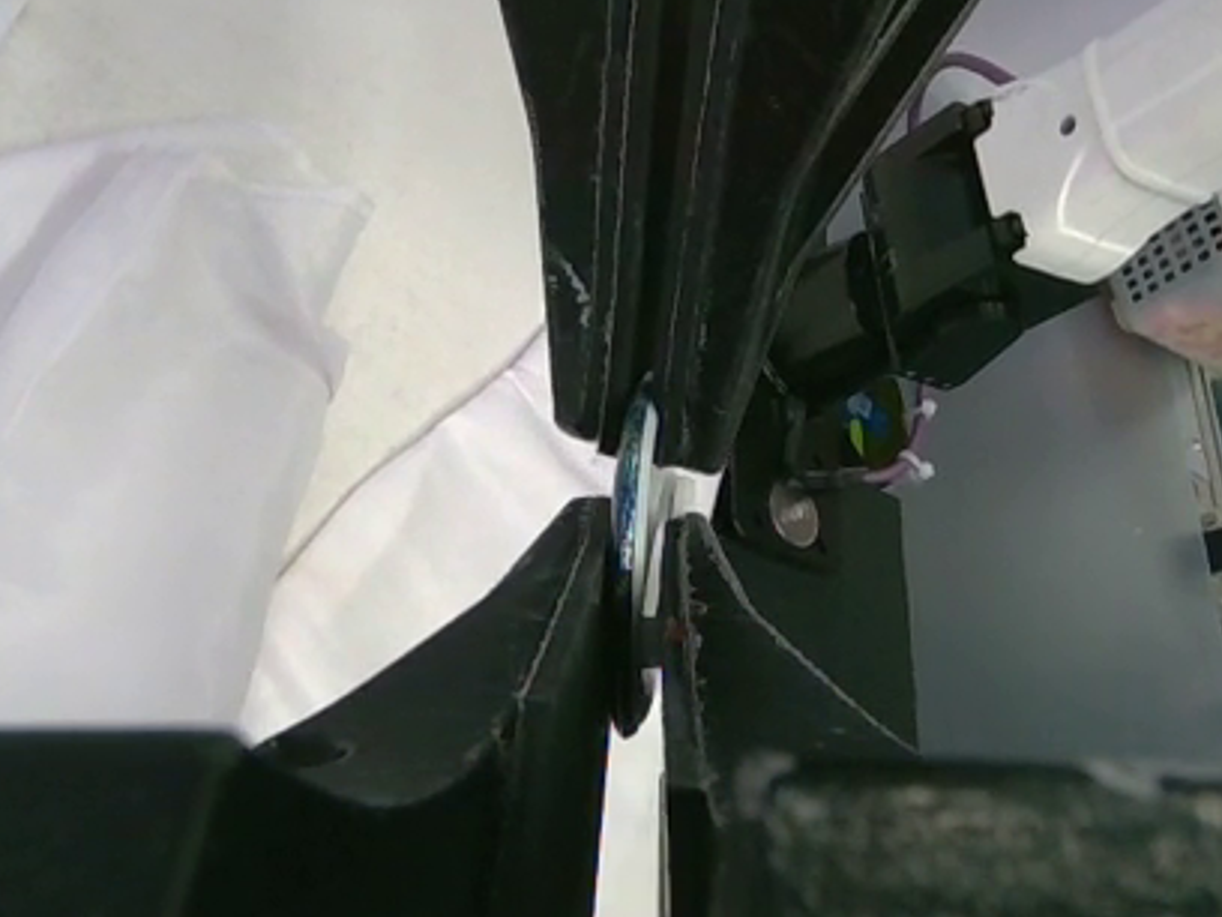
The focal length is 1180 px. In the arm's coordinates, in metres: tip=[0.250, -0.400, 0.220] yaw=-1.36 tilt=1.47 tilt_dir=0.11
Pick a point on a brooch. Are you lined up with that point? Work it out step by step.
Brooch: at (633, 519)
Going straight down, the gripper lands at: (89, 777)
Offset right in the image ≈ -0.013 m (as if seen from straight overhead; perspective puts the point's pixel right of the landing spot)
Offset up in the image ≈ -0.006 m (as if seen from straight overhead; perspective puts the point's pixel above the landing spot)
Image right, in the arm's axes = (cos(yaw), sin(yaw)) = (cos(-1.36), sin(-1.36)) = (0.209, -0.978)
Image up, in the arm's axes = (-sin(yaw), cos(yaw)) = (0.978, 0.209)
Move = offset right · image right + offset up · image up = -0.013 · (0.209, -0.978) + (-0.006) · (0.978, 0.209) = (-0.009, 0.011) m
Goal = tip + move = (0.250, -0.400) + (-0.009, 0.011) = (0.241, -0.389) m
Length of the move = √((-0.009)² + 0.011²) = 0.014 m
Lined up (within 0.02 m)? 0.014 < 0.02, so yes
